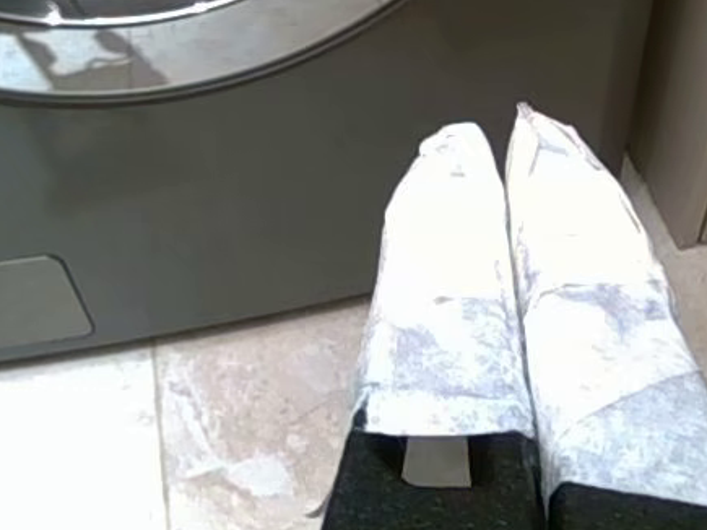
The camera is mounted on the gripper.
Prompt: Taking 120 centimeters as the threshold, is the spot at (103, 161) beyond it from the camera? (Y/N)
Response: N.

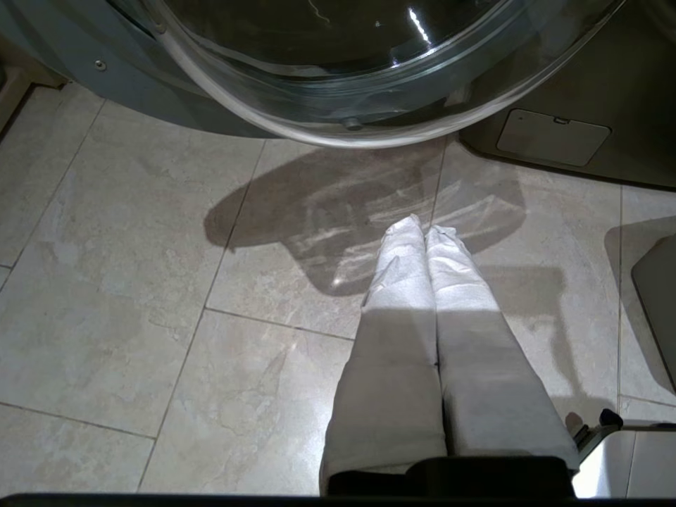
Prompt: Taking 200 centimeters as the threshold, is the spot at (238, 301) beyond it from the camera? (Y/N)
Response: N.

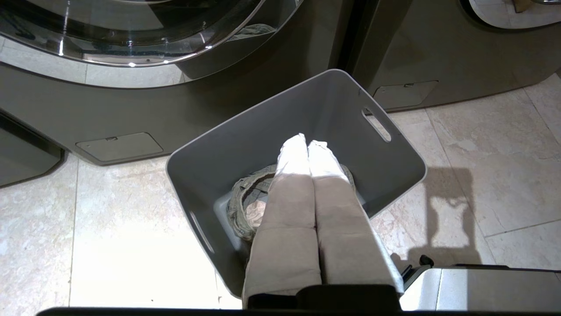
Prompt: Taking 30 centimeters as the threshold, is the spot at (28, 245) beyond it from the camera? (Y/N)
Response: Y.

